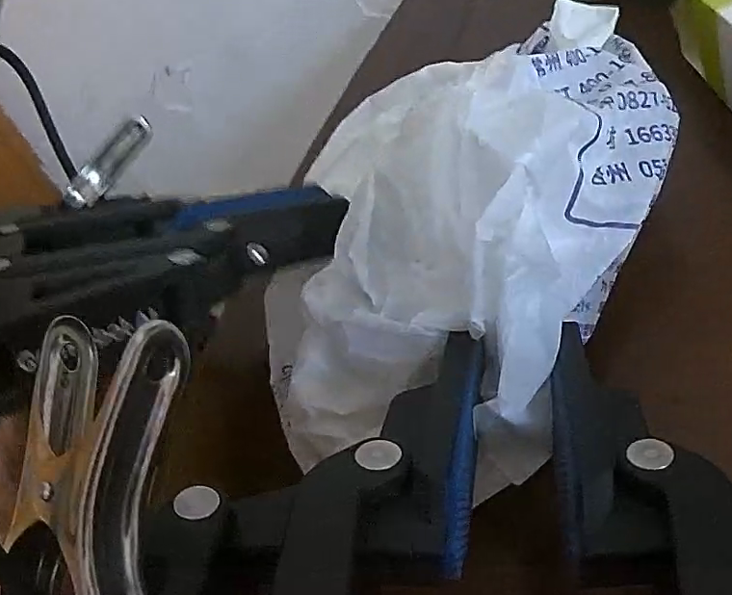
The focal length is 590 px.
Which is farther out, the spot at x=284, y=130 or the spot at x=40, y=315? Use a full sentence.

Given the spot at x=284, y=130 and the spot at x=40, y=315, the farther one from the lens is the spot at x=284, y=130.

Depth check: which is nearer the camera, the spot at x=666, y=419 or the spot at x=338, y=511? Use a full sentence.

Comparing the spot at x=666, y=419 with the spot at x=338, y=511, the nearer to the camera is the spot at x=338, y=511.

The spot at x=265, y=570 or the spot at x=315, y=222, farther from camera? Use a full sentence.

Of the spot at x=265, y=570 and the spot at x=315, y=222, the camera is farther from the spot at x=315, y=222.

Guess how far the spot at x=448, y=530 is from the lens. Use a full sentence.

The camera sees the spot at x=448, y=530 at a depth of 76 mm.

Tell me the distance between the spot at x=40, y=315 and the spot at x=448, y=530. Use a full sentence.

The real-world distance between the spot at x=40, y=315 and the spot at x=448, y=530 is approximately 84 mm.

